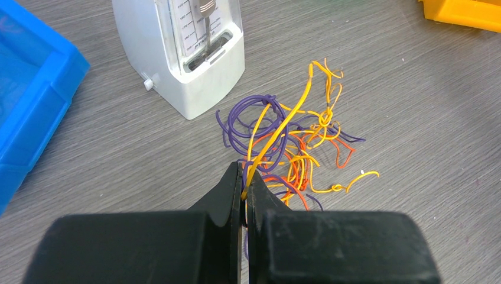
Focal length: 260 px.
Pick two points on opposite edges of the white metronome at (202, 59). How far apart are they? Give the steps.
True span ≈ 12.0 cm
Endpoints: (128, 59), (243, 59)
Span in the image = 243 - 128 = 115 px
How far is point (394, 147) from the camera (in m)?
0.304
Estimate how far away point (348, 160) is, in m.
0.290
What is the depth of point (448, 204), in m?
0.294
